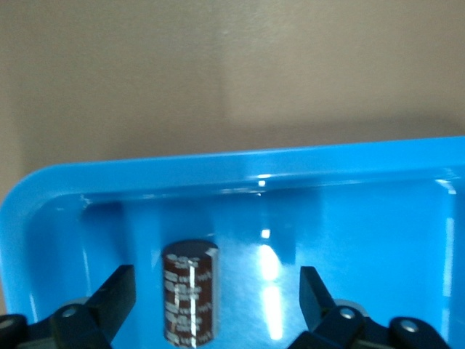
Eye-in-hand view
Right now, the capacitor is 33 millimeters from the gripper tips.
